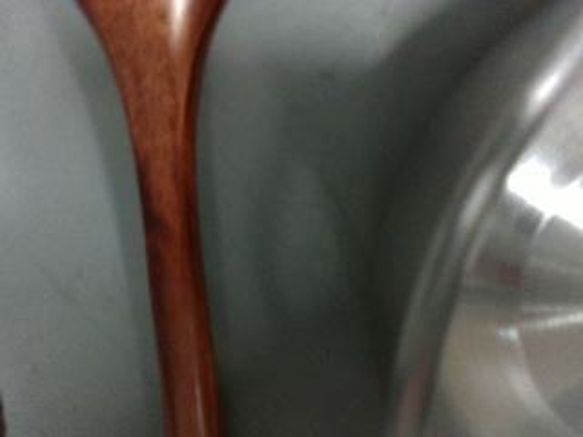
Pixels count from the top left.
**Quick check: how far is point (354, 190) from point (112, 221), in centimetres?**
4 centimetres.

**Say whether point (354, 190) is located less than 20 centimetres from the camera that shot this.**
Yes.

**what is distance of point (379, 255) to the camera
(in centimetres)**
10 centimetres.

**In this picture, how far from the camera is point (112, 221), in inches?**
4 inches.

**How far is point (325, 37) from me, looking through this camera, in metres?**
0.09 metres.

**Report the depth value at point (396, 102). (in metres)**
0.09 metres.

